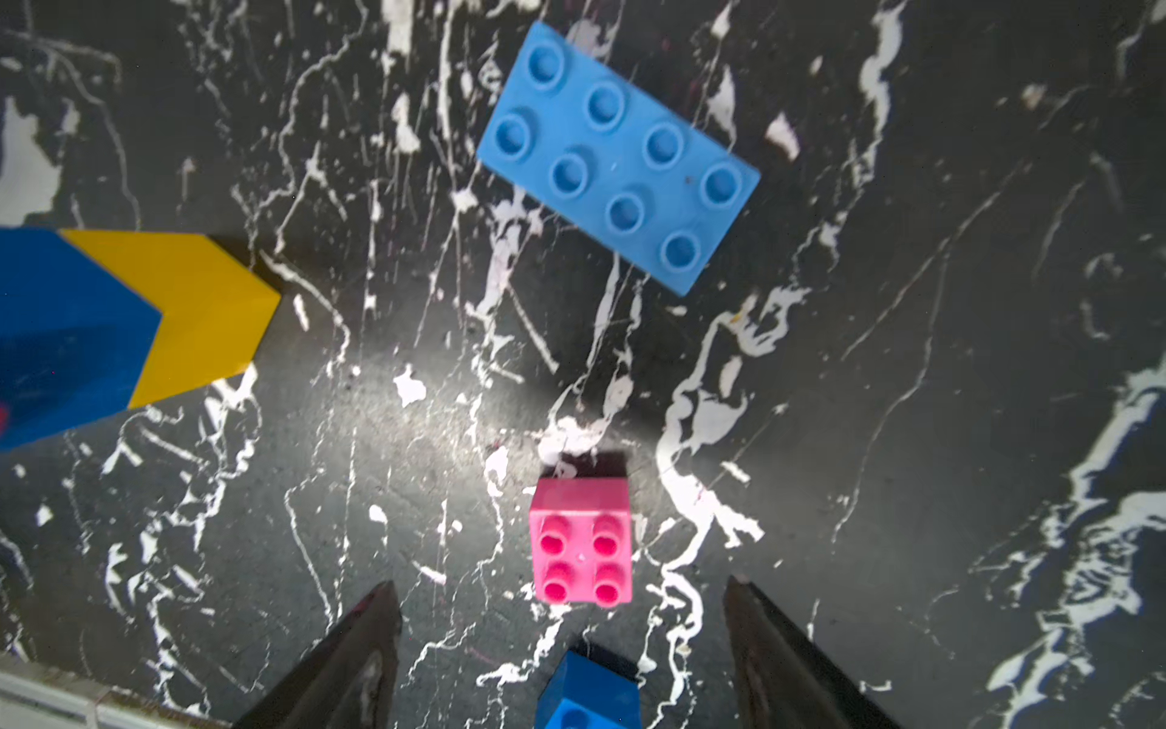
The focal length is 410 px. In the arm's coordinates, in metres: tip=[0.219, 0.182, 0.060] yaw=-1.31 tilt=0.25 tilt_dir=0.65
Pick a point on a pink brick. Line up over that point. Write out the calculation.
Pink brick: at (580, 509)
Going straight down, the gripper lands at: (579, 521)
Gap right in the image ~ 0.000 m
Gap up in the image ~ 0.003 m
Image right, in the arm's axes = (cos(yaw), sin(yaw)) = (cos(-1.31), sin(-1.31)) = (0.258, -0.966)
Image up, in the arm's axes = (-sin(yaw), cos(yaw)) = (0.966, 0.258)
Move = gap right * image right + gap up * image up = 0.000 * (0.258, -0.966) + 0.003 * (0.966, 0.258) = (0.003, 0.001) m
New position = tip + move = (0.219, 0.182) + (0.003, 0.001) = (0.222, 0.183) m
Distance to move = sqrt(0.003**2 + 0.001**2) = 0.003 m
Lined up to begin with (within 0.02 m)? 0.003 < 0.02, so yes
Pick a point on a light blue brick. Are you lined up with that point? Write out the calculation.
Light blue brick: at (580, 138)
Going straight down, the gripper lands at: (579, 521)
Gap right in the image ~ -0.001 m
Gap up in the image ~ 0.100 m
Image right, in the arm's axes = (cos(yaw), sin(yaw)) = (cos(-1.31), sin(-1.31)) = (0.258, -0.966)
Image up, in the arm's axes = (-sin(yaw), cos(yaw)) = (0.966, 0.258)
Move = gap right * image right + gap up * image up = -0.001 * (0.258, -0.966) + 0.100 * (0.966, 0.258) = (0.096, 0.027) m
New position = tip + move = (0.219, 0.182) + (0.096, 0.027) = (0.315, 0.209) m
Distance to move = sqrt(0.096**2 + 0.027**2) = 0.100 m
Lined up (within 0.02 m)? 0.100 >= 0.02, so no
